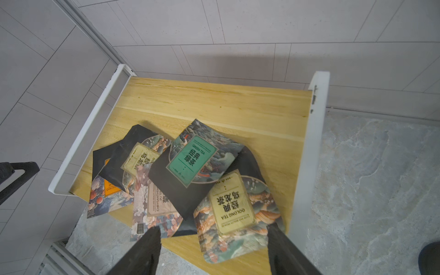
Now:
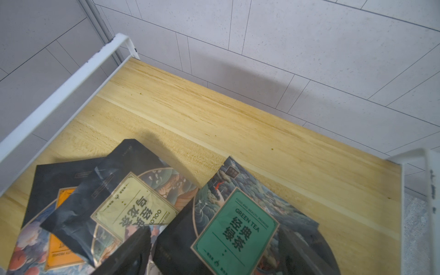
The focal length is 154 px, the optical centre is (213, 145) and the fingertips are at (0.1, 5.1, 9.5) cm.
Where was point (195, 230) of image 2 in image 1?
[170, 161]
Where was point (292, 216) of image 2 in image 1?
[229, 144]
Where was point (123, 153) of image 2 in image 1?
[133, 133]
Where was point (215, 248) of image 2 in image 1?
[179, 166]
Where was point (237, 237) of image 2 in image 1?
[192, 159]
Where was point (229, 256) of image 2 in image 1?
[186, 169]
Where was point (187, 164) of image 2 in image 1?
[168, 131]
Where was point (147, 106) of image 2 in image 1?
[143, 104]
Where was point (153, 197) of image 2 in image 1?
[149, 152]
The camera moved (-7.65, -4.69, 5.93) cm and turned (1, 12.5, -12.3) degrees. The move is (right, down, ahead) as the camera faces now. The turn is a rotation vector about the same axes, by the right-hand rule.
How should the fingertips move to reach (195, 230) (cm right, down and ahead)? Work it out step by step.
In image 1: (170, 161)
Lens distortion: small
With the camera's turn undone = (170, 161) rotated by (-1, -12.5, 12.3) degrees = (128, 151)
Disparity in y = 151 - 230 = -79 px
Pixels from centre = 151 - 145 = 6 px
Depth = (focal length * move down - pixels from centre * move ahead) / disparity = (154 * (-4.69) - 6 * 5.93) / (-79) = (-722.26 - 35.58) / (-79) = -757.84 / (-79) = 9.6 cm
Right of the camera: about -1.1 cm
Down from the camera: about 4.9 cm
Offset = (right, down, depth) - fingertips = (-1.1, 4.9, 9.6) - (0.1, 5.1, 9.5) = (-1.2, -0.2, 0.1) cm
Is that point where the fingertips would close? yes
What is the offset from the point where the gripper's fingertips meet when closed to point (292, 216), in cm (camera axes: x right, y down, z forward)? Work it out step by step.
In image 1: (229, 144)
Lens distortion: small
With the camera's turn undone = (229, 144) rotated by (-1, -12.5, 12.3) degrees = (195, 147)
Disparity in x = 195 - 292 = -97 px
Pixels from centre = 195 - 213 = -18 px
Depth = (focal length * move right - pixels from centre * move ahead) / disparity = (154 * (-7.65) - (-18) * 5.93) / (-97) = (-1178.1 - (-106.74)) / (-97) = -1071.36 / (-97) = 11.0 cm
Right of the camera: about 5.7 cm
Down from the camera: about 4.7 cm
Offset = (right, down, depth) - fingertips = (5.7, 4.7, 11.0) - (0.1, 5.1, 9.5) = (5.6, -0.4, 1.5) cm
Is that point where the fingertips would close? no
